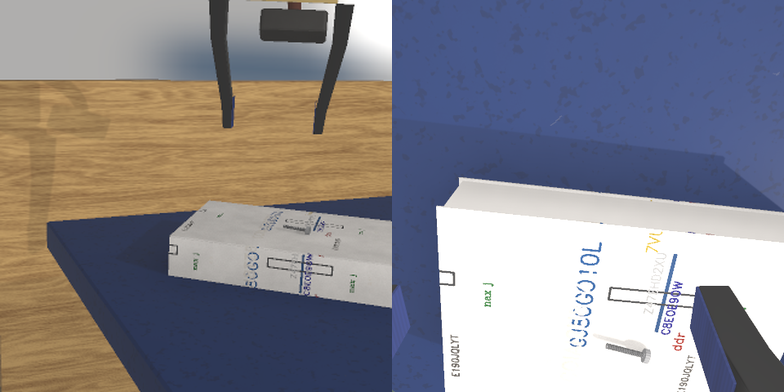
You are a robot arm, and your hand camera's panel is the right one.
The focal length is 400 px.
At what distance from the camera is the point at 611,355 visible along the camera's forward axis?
213 millimetres

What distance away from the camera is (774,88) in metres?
0.19

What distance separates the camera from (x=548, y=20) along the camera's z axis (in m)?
0.17

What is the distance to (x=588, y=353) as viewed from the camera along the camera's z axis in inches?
8.36

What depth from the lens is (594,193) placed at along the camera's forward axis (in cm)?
20.9

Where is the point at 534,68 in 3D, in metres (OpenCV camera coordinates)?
(-0.025, -0.059, 0.184)

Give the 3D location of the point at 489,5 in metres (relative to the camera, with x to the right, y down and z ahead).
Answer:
(-0.043, -0.083, 0.173)

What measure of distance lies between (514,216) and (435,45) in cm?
8.5

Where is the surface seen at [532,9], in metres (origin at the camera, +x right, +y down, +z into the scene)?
(-0.024, -0.082, 0.173)

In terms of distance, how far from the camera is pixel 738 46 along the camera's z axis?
0.18 m

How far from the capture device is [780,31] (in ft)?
0.58

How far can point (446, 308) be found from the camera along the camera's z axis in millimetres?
200

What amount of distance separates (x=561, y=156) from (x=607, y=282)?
6.7 cm

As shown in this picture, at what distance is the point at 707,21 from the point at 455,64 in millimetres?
116

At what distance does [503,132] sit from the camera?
7.74 inches

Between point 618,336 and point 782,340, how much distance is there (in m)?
0.09

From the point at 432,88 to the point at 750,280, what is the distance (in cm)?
17.9
